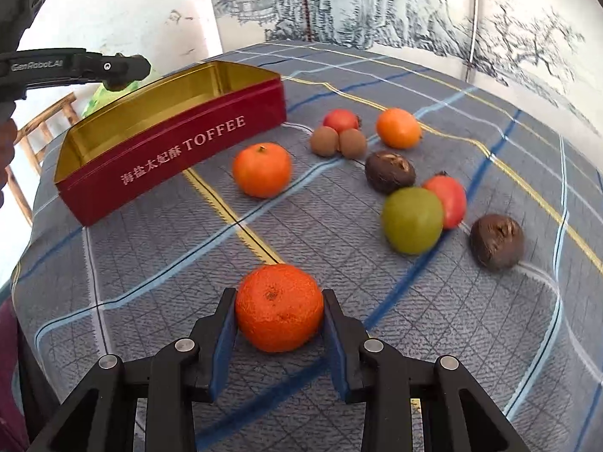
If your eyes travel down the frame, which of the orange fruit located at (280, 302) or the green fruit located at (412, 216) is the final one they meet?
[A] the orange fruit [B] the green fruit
A
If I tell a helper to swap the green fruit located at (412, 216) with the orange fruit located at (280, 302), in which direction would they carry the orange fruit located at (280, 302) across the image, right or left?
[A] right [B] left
A
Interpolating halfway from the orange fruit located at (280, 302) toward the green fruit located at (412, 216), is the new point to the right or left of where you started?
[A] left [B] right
B
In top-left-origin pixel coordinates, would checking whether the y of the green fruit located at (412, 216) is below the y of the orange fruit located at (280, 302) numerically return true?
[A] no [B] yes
B
